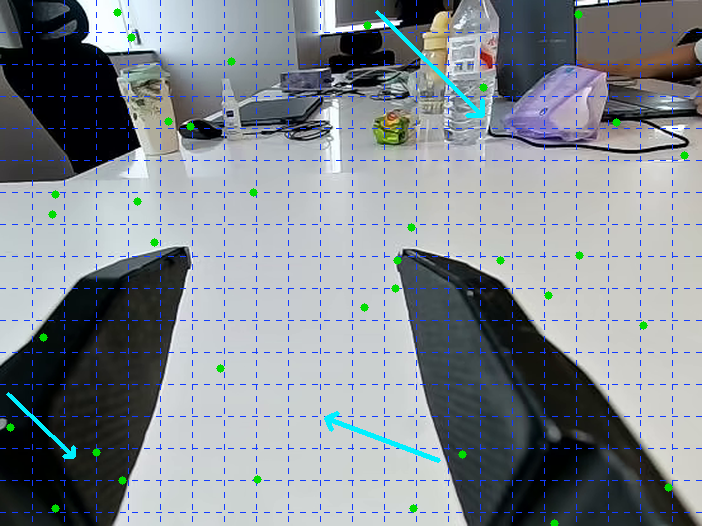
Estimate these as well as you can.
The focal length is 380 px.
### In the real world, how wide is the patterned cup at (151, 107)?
around 7.4 cm

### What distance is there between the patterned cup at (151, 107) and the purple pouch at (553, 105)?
around 64.8 cm

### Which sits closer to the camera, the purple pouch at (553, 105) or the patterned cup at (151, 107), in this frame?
the purple pouch

